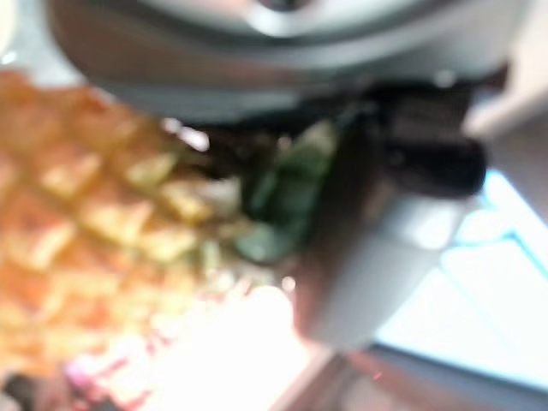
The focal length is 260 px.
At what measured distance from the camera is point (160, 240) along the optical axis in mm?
91

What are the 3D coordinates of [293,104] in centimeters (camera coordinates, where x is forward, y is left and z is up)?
(5.7, -0.2, 2.4)

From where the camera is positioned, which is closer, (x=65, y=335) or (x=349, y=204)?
(x=349, y=204)

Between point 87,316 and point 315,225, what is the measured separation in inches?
3.26

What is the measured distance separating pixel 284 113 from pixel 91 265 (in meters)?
0.08

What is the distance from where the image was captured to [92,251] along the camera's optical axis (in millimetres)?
83

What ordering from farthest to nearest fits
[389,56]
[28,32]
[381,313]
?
[28,32]
[381,313]
[389,56]

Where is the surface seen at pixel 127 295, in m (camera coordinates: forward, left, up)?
(0.091, 0.055, -0.028)

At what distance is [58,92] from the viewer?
0.09 metres

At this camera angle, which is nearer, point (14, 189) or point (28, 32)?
point (14, 189)

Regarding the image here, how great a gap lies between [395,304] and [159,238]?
0.256ft

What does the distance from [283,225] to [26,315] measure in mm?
85

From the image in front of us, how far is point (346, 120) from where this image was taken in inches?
2.50

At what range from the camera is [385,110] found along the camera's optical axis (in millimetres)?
55

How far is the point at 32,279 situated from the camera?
79mm

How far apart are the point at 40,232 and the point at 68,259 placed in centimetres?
1.1

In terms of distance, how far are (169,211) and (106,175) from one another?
0.072 ft

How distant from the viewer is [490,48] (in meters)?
0.05

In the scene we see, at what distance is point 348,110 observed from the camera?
0.06m

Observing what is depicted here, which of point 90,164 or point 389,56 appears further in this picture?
point 90,164

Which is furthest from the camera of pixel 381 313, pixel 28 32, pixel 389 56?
pixel 28 32

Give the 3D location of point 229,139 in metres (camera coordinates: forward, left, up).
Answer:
(0.099, 0.021, 0.029)

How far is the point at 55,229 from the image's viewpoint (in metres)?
0.08
